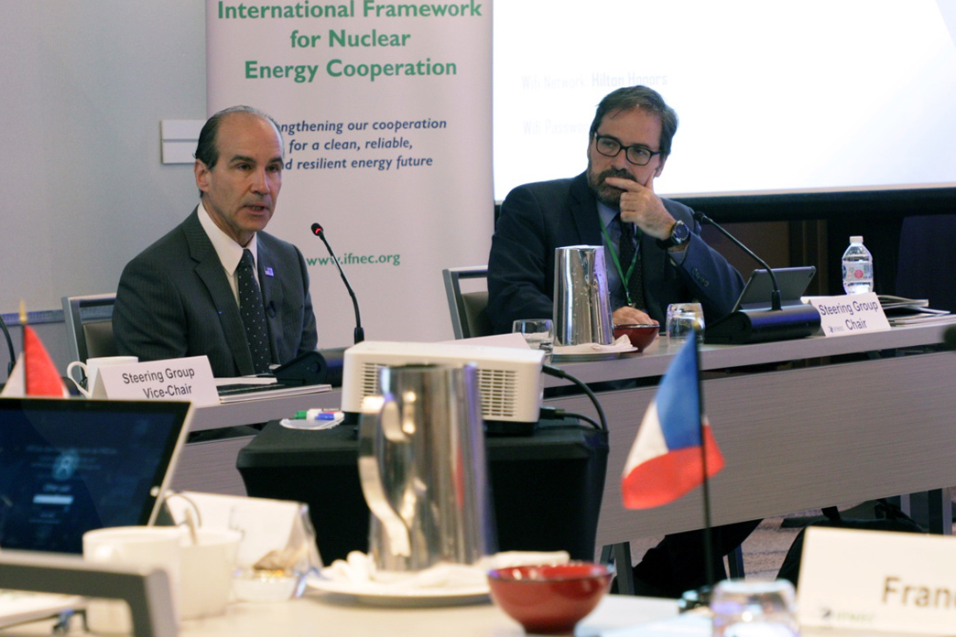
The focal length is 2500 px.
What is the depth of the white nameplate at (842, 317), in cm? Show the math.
Endpoints: (804, 298), (890, 329)
Real span ≈ 23.3 cm
Span in pixels = √((890 − 804)² + (329 − 298)²) = 91 px
Depth = focal length × real span ÷ span in pixels = 2500 × 23.3 ÷ 91 = 640.1 cm
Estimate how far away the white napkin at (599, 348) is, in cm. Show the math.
Endpoints: (551, 353), (631, 342)
Real span ≈ 18.0 cm
Span in pixels = √((631 − 551)² + (353 − 342)²) = 81 px
Depth = focal length × real span ÷ span in pixels = 2500 × 18.0 ÷ 81 = 555.6 cm
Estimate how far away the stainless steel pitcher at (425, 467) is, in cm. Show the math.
Endpoints: (406, 364), (425, 569)
Real span ≈ 18.6 cm
Span in pixels = √((425 − 406)² + (569 − 364)²) = 206 px
Depth = focal length × real span ÷ span in pixels = 2500 × 18.6 ÷ 206 = 225.7 cm
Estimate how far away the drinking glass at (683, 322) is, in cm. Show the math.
Endpoints: (683, 302), (683, 339)
Real span ≈ 9.1 cm
Span in pixels = 339 − 302 = 37 px
Depth = focal length × real span ÷ span in pixels = 2500 × 9.1 ÷ 37 = 614.9 cm
